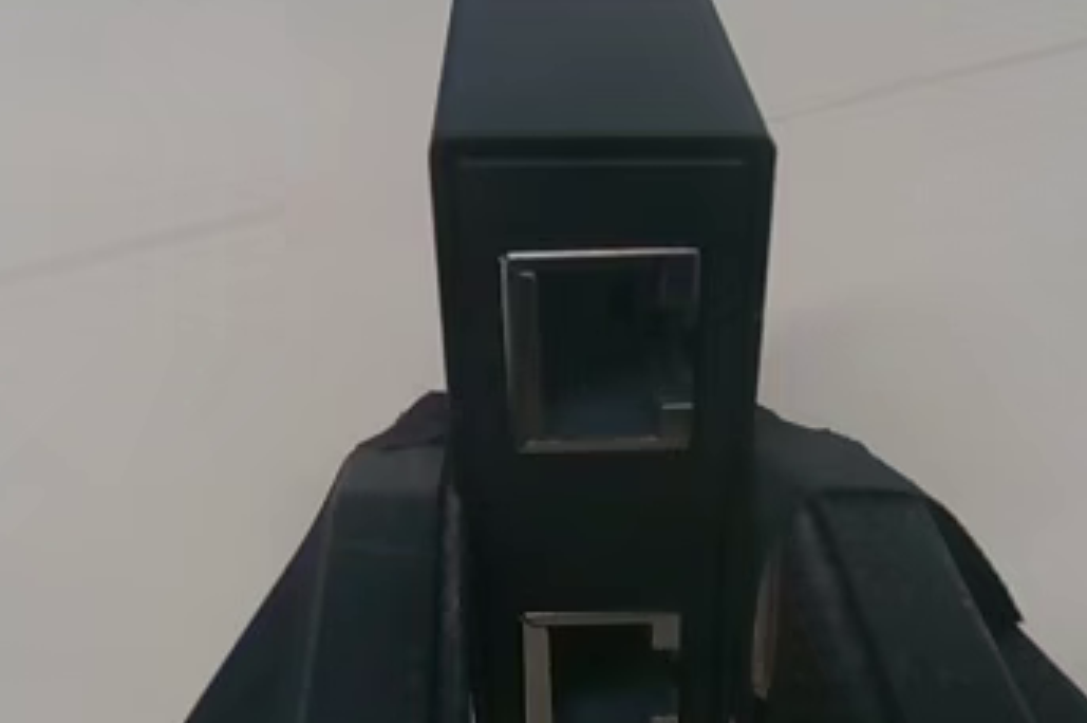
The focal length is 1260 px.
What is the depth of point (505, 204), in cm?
7.4
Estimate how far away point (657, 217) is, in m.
0.074
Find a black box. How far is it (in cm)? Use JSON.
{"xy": [600, 204], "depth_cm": 7.4}
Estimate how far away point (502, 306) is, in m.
0.076
